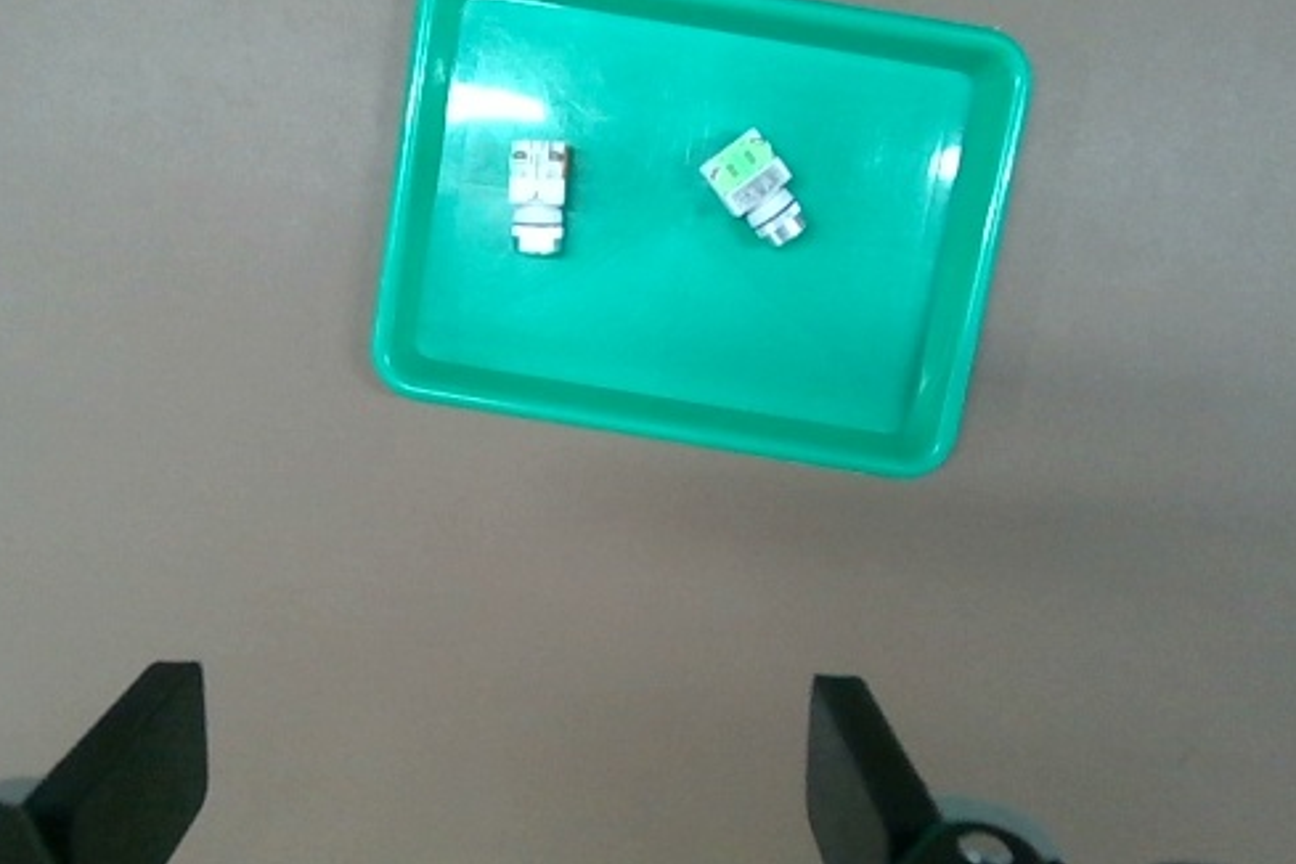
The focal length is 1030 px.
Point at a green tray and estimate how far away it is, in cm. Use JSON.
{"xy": [674, 327], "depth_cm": 60.6}
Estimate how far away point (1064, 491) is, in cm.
61.5
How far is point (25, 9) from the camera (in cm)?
58.6
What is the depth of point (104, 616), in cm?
63.8
